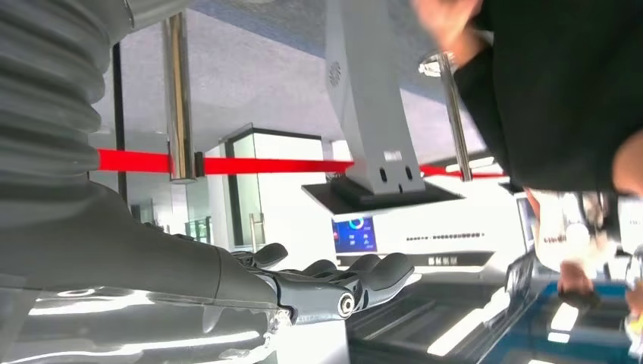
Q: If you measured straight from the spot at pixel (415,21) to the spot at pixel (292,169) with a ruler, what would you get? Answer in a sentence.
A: The 3D distance between the spot at pixel (415,21) and the spot at pixel (292,169) comes to 54.8 in.
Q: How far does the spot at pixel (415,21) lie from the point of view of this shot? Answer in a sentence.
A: Looking through the camera, the spot at pixel (415,21) is about 74.4 in away.
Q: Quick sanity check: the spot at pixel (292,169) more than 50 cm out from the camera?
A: Yes
